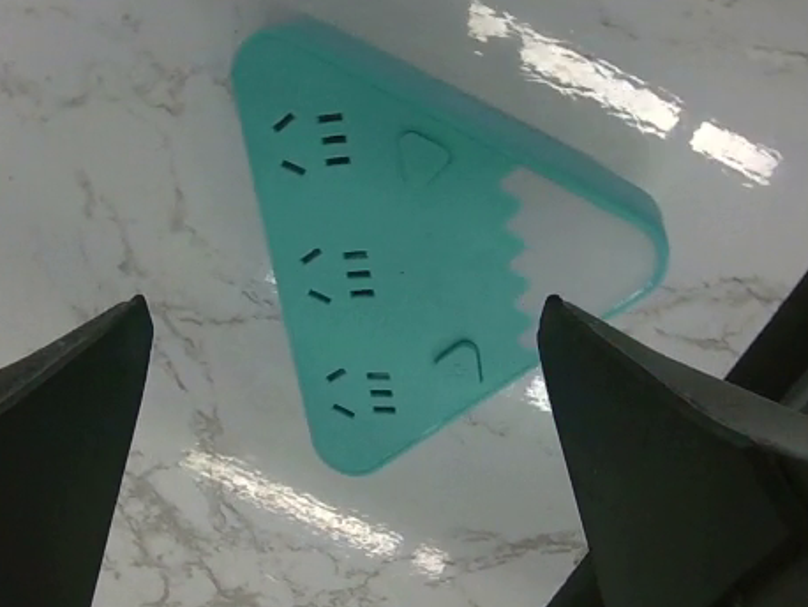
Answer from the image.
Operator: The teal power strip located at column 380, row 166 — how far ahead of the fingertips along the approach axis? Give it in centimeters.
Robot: 6 cm
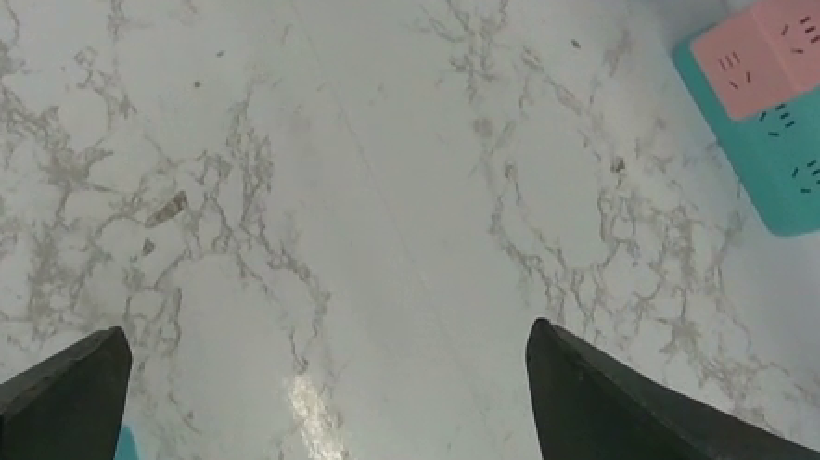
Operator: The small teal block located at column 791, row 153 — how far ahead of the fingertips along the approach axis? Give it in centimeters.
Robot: 26 cm
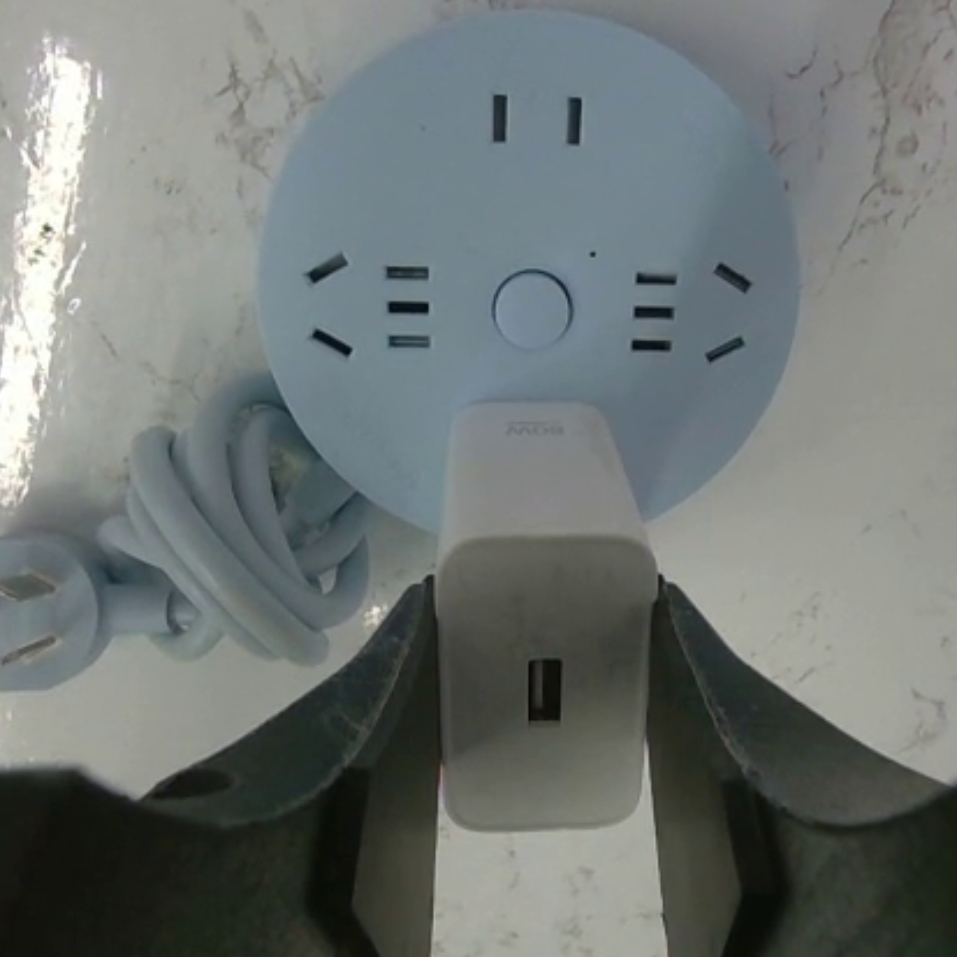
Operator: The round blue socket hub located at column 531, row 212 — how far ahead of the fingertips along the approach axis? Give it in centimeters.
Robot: 6 cm
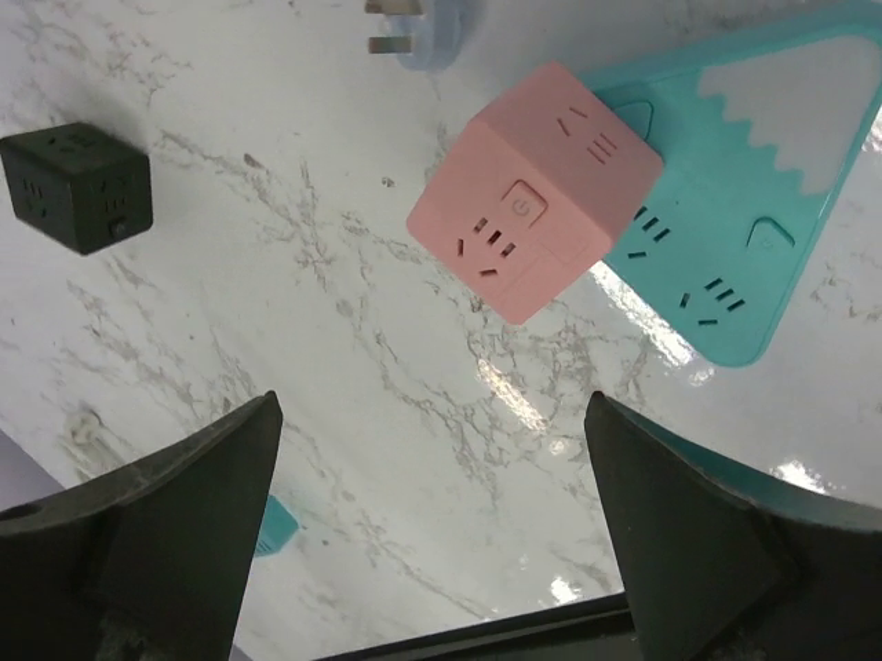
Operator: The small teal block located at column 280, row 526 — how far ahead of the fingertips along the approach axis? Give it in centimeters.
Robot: 11 cm
